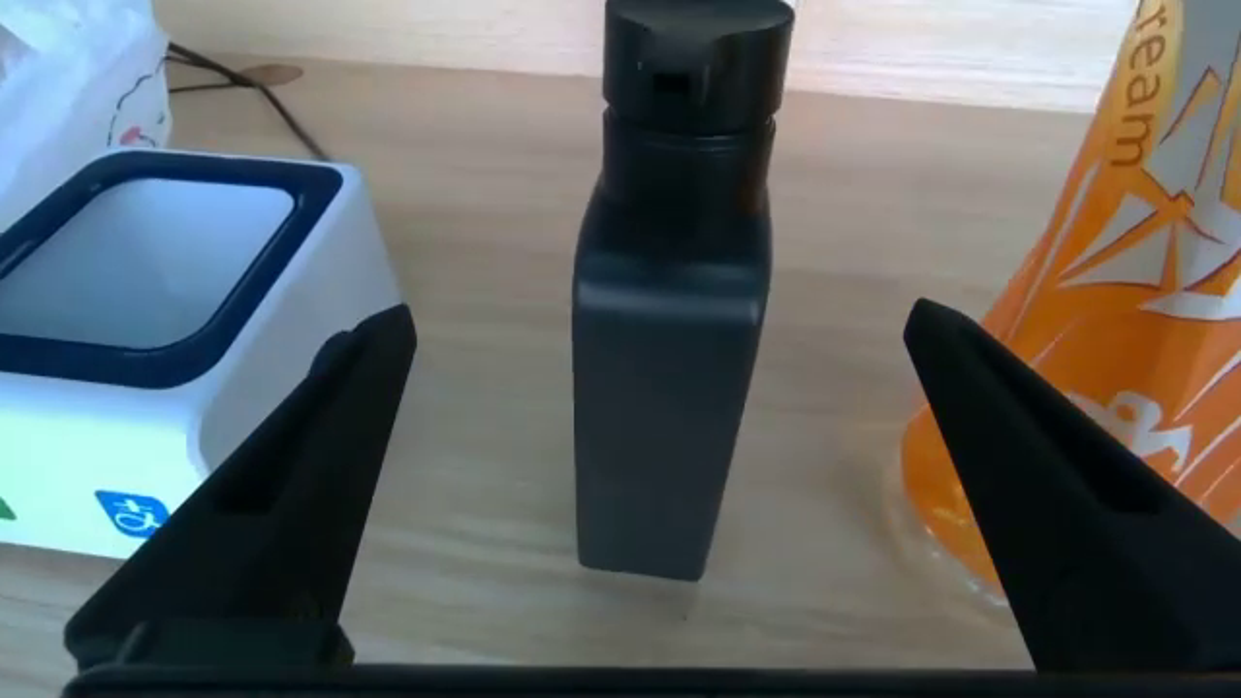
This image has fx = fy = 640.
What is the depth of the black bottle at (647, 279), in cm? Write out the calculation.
True span ≈ 3.2 cm
Edge pixels: (575, 271), (766, 294)
Apparent span = √((766 − 575)² + (294 − 271)²) = 192 px
Depth = focal length × true span / apparent span = 640 × 3.2 / 192 = 10.7 cm
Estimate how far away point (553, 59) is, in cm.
45.6
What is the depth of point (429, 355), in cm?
24.3
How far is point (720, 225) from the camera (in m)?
0.11
